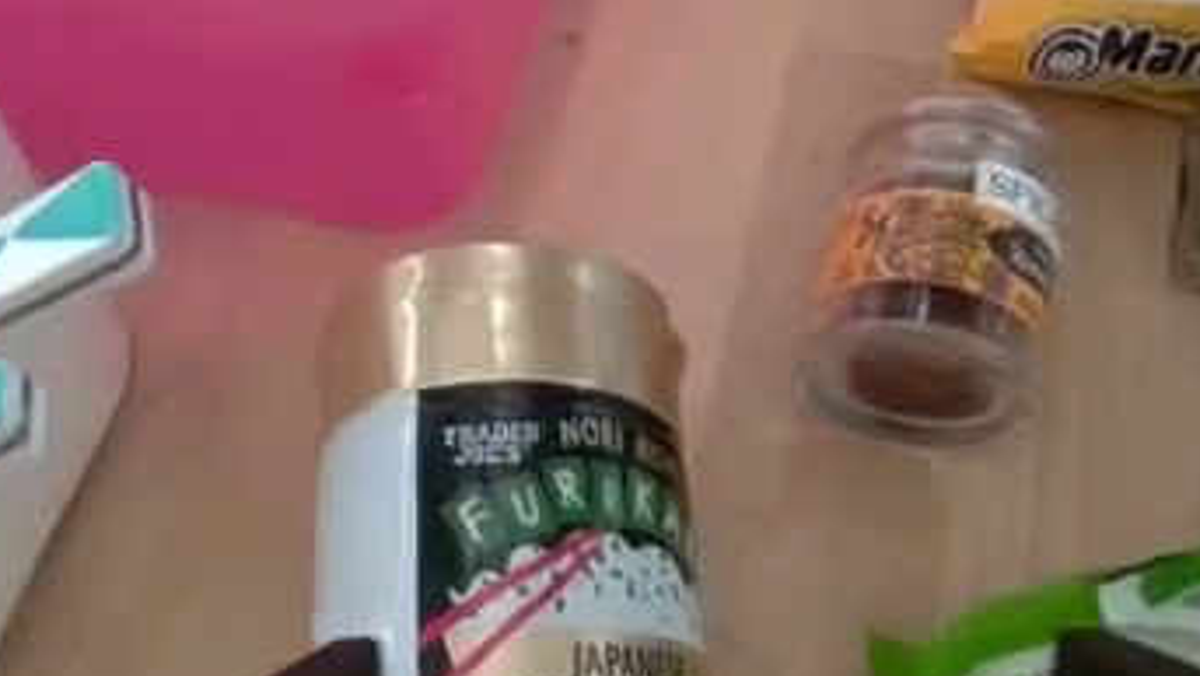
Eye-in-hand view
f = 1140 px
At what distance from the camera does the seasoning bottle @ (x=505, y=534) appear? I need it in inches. About 5.9 in.
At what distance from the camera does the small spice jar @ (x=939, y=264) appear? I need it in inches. About 7.2 in.
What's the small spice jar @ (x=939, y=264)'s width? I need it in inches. 1.5 in wide.
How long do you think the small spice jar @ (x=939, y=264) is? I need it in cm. About 6.3 cm.
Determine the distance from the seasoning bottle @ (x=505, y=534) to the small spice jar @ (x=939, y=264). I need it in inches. That's roughly 3.3 in.
